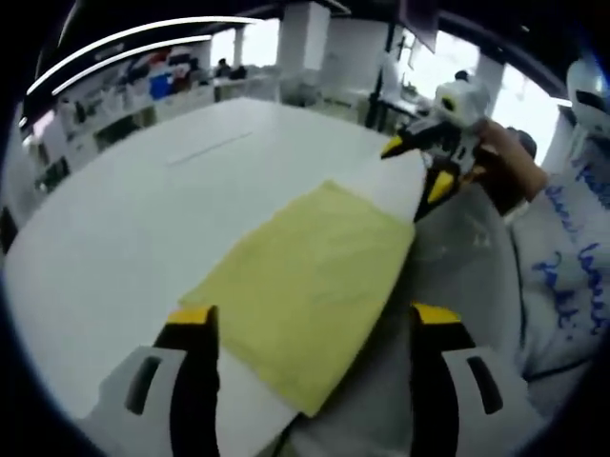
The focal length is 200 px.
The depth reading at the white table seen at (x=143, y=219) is 300 millimeters.
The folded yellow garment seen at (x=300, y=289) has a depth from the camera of 252 millimeters.
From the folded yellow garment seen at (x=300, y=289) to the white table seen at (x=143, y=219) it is 338 millimeters.
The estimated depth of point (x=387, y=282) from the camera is 271 millimeters.
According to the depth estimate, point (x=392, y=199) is 429 millimeters from the camera.
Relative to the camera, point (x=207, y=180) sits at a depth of 406 millimeters.
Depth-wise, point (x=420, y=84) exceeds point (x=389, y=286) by 2472 millimeters.
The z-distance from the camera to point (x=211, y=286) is 238 millimeters.
